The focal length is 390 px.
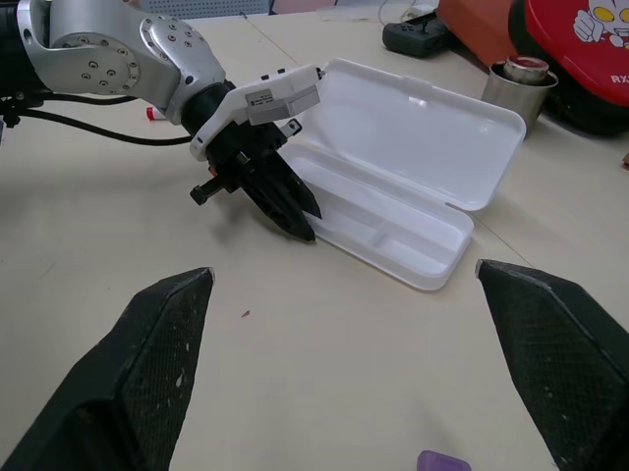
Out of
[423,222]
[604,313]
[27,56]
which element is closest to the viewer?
[604,313]

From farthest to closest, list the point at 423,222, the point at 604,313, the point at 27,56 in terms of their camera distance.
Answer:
the point at 423,222, the point at 27,56, the point at 604,313

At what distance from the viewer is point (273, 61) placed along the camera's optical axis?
24.10 inches

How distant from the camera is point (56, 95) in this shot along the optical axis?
289 mm

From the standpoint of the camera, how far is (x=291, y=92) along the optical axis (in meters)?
0.269

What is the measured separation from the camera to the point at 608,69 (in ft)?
1.538

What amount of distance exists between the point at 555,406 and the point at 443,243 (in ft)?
0.884

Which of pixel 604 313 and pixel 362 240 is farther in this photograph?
pixel 362 240

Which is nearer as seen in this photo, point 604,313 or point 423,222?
point 604,313

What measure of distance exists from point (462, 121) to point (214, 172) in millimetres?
226

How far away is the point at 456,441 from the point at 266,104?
0.244 metres

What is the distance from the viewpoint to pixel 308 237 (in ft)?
1.045

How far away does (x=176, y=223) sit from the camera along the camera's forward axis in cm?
33.1

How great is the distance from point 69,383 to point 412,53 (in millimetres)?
719

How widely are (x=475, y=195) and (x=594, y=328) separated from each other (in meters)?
0.301

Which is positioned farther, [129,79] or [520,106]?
[520,106]

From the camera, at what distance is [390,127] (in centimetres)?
38.0

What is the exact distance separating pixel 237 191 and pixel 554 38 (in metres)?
0.446

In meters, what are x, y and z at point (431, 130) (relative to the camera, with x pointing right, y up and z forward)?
(0.117, 0.099, 0.362)

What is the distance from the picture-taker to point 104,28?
0.840 ft

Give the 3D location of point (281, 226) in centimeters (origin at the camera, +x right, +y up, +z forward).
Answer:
(-2.2, 0.8, 31.9)

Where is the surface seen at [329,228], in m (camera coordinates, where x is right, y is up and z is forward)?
(0.018, 0.006, 0.324)

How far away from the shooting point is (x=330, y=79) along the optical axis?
40.5 centimetres
